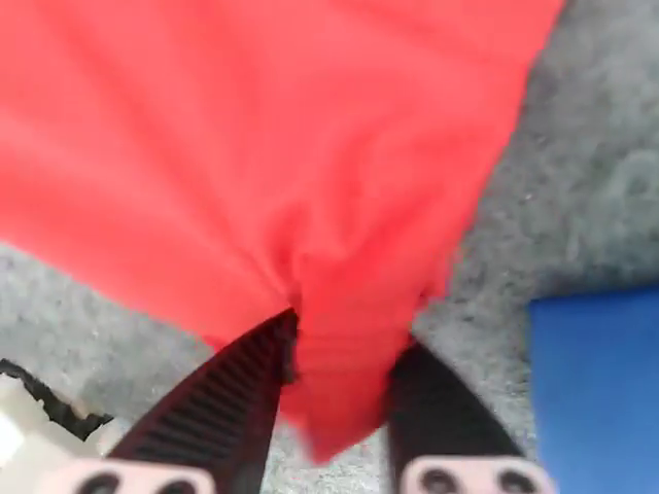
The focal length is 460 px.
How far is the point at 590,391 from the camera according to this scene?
0.403 ft

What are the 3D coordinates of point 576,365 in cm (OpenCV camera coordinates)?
(6.1, 3.1, 12.1)

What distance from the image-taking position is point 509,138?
10.7cm

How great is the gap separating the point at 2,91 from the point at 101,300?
7.7 cm

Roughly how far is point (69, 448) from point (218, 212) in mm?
132

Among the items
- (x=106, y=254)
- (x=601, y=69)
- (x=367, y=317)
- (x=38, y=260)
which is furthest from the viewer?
(x=38, y=260)

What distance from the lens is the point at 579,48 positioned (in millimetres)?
95

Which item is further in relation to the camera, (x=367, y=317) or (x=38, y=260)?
(x=38, y=260)

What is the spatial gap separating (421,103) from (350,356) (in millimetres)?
64

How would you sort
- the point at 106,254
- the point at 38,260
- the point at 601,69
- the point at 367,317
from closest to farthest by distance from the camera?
the point at 601,69
the point at 367,317
the point at 106,254
the point at 38,260

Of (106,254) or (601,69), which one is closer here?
(601,69)

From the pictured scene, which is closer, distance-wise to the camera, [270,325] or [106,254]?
[270,325]

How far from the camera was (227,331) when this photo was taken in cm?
14.8

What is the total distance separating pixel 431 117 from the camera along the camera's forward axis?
0.322ft

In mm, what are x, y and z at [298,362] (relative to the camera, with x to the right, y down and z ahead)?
(-11, 31, 123)

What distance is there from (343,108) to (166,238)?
6.7 cm

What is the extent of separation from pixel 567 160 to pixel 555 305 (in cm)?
3.7

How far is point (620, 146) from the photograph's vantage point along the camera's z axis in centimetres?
10.4

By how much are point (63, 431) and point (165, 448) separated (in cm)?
14.2

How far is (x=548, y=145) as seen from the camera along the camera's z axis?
0.350 feet

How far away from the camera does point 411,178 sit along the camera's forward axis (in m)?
0.105

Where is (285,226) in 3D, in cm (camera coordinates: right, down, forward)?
(-1.4, -0.5, 11.8)

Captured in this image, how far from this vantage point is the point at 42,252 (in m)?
0.148
